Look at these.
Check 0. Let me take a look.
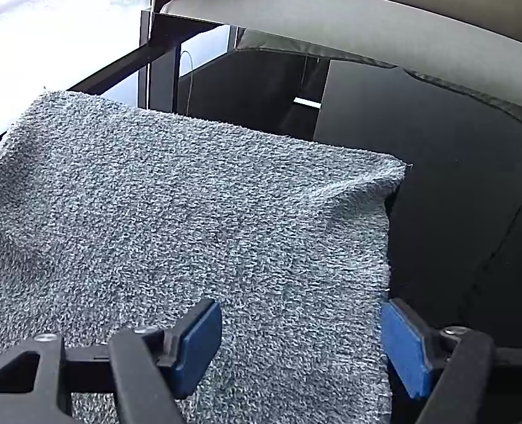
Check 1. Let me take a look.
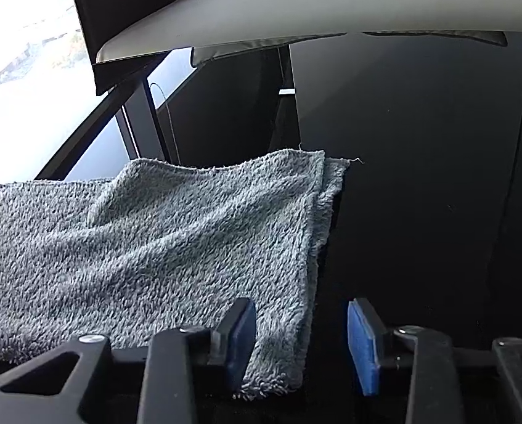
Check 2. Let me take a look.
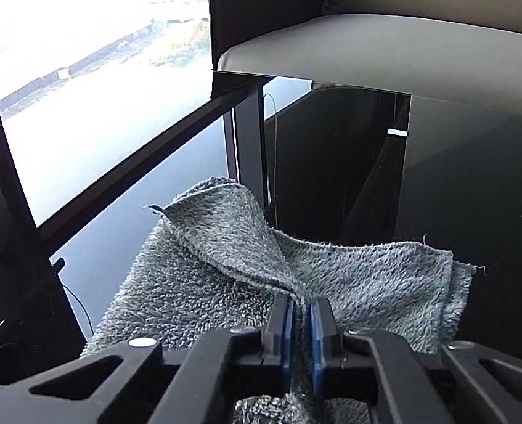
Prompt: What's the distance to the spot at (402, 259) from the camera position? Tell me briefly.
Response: About 22.6cm from the camera.

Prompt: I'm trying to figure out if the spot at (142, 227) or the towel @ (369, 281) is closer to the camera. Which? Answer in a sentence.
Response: That's the towel @ (369, 281).

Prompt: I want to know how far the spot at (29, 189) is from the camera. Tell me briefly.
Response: Estimated at 34.7cm.

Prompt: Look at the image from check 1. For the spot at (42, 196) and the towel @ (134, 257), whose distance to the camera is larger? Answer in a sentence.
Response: My answer is the spot at (42, 196).

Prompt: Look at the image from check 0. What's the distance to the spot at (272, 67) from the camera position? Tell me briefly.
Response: About 43.4cm from the camera.

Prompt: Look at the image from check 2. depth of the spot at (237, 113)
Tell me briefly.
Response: 43.4cm, roughly.

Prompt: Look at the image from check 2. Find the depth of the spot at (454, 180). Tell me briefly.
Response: Depth: 30.9cm.

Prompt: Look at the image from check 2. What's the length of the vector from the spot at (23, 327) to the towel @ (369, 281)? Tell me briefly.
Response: 18.5cm

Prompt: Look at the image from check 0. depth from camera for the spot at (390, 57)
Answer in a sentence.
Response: That's 76.1cm.

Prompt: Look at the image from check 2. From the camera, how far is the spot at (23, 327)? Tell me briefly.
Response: 21.9cm from the camera.

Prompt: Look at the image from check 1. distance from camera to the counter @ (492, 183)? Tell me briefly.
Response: About 23.7cm.

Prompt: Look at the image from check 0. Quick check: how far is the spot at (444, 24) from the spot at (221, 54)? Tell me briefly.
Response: 75.5cm or so.

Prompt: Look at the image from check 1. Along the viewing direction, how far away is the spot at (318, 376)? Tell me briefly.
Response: Roughly 16.8cm.

